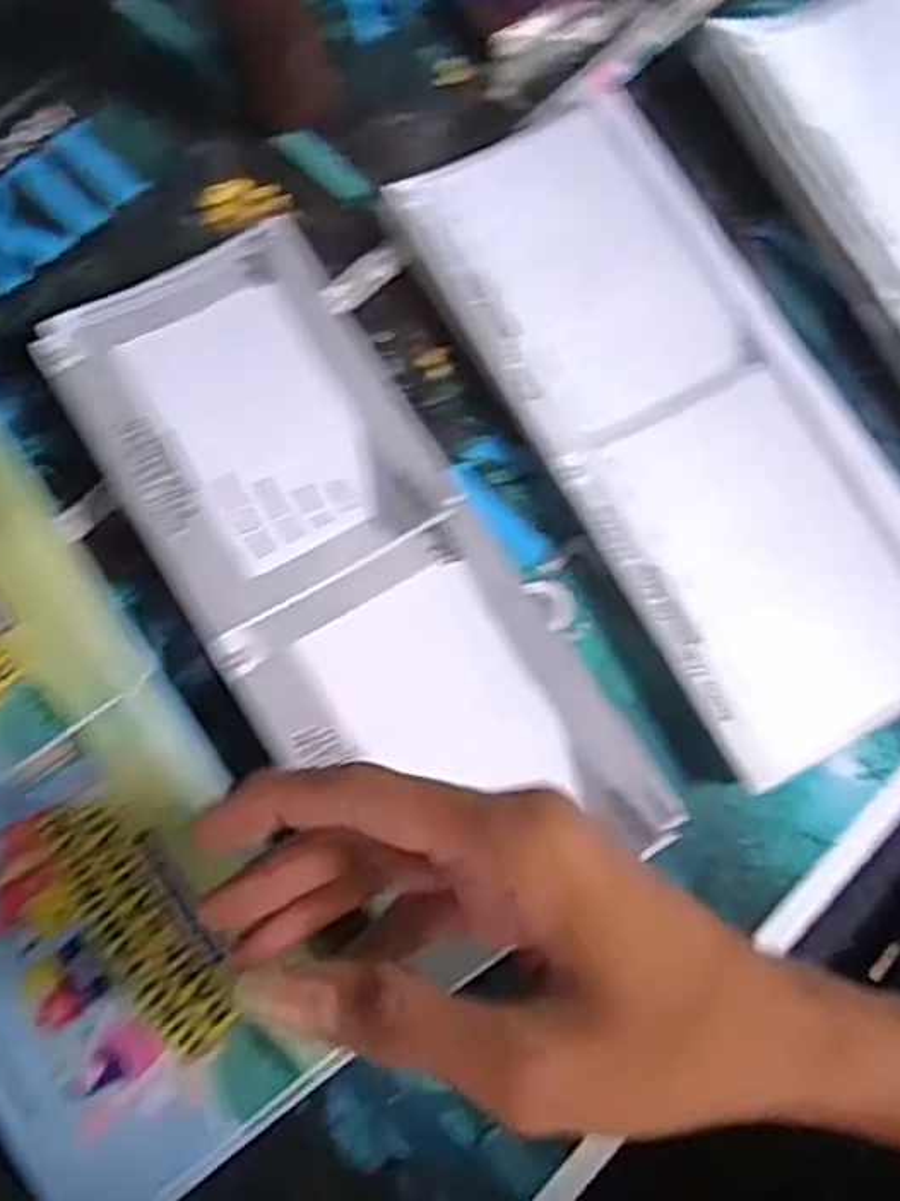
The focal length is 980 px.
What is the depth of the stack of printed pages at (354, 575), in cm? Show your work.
Edge pixels: (234, 236), (649, 851)
True size ≈ 29.4 cm
Size in the image = sqrt((649 - 234)^2 + (851 - 236)^2) = 742 px
Depth = focal length * true size / size in the image = 980 * 29.4 / 742 = 38.8 cm
